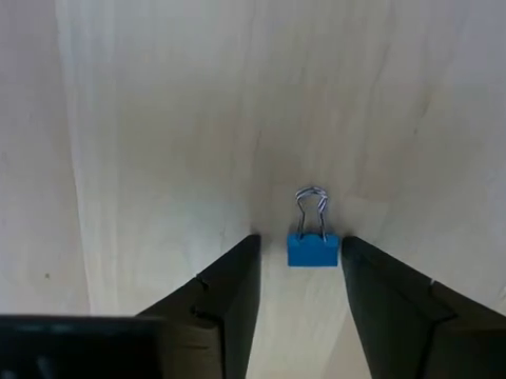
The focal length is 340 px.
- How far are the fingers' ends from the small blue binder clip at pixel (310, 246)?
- Estimated at 0.2 in.
